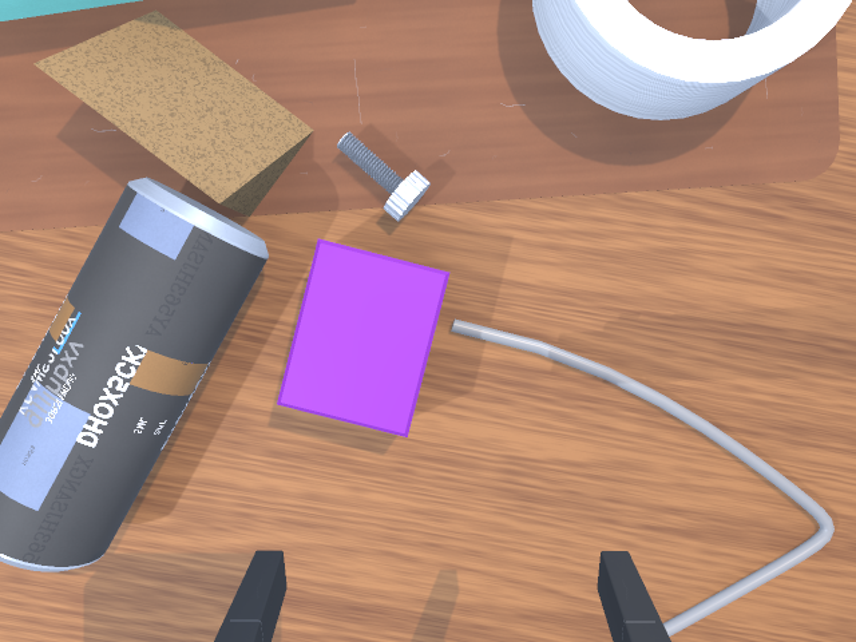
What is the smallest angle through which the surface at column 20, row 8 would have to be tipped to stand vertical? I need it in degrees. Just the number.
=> 0
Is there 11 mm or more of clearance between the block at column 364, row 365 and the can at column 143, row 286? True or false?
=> true
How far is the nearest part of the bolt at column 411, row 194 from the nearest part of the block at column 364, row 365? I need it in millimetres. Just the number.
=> 15
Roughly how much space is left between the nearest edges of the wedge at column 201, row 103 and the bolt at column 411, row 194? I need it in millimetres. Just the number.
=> 14
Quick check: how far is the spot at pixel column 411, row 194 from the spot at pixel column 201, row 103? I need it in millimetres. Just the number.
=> 84
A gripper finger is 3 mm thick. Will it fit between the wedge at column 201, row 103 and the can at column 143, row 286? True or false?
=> true
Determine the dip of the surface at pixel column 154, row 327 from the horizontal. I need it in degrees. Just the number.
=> 25
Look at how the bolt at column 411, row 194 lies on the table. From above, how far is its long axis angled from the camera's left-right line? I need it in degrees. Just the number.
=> 41
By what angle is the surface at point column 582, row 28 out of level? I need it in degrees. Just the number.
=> 90
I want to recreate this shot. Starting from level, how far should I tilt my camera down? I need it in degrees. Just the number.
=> 87
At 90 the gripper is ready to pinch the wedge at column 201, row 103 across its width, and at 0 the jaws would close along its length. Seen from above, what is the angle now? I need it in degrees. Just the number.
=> 37
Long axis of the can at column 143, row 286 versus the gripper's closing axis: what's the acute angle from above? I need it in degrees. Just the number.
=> 60
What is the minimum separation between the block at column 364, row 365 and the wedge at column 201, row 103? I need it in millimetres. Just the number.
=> 32
